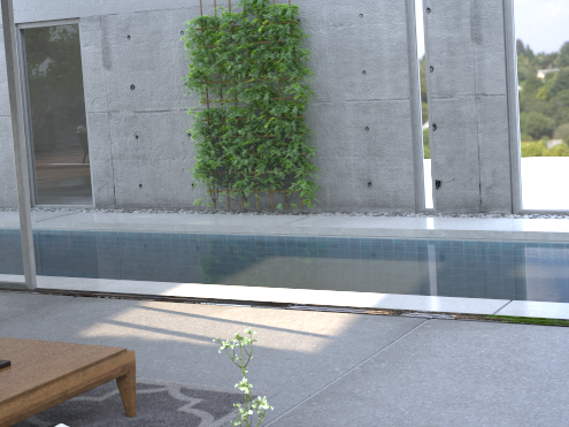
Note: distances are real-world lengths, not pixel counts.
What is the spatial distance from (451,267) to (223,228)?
11.4 ft

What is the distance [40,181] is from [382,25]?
5.48 meters

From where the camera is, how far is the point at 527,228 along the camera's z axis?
971 centimetres

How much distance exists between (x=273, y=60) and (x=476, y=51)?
239 centimetres

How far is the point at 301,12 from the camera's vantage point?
37.8 feet

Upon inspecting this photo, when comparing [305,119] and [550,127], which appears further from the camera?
[305,119]

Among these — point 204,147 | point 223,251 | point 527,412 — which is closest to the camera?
point 527,412

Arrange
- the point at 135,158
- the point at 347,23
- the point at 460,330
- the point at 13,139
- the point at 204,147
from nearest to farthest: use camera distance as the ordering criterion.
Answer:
the point at 460,330, the point at 13,139, the point at 347,23, the point at 204,147, the point at 135,158

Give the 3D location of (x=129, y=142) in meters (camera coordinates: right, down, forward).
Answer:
(-1.96, -0.91, 13.03)

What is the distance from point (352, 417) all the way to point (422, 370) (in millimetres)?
786

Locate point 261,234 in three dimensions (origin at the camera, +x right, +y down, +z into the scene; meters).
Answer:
(-0.24, 0.22, 10.97)

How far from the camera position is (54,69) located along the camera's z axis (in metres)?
13.6

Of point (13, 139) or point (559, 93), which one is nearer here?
point (13, 139)

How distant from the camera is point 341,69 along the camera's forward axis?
11.4m

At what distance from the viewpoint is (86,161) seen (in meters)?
13.5

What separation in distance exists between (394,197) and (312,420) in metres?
6.59

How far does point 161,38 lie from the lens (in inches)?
494

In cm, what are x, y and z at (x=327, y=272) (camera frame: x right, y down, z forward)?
(36, 50, 869)

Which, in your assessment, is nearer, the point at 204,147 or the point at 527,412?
the point at 527,412

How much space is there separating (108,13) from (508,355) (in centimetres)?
865

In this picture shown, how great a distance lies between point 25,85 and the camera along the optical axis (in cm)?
1385

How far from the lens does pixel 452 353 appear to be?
580cm

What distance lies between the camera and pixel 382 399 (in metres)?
5.11
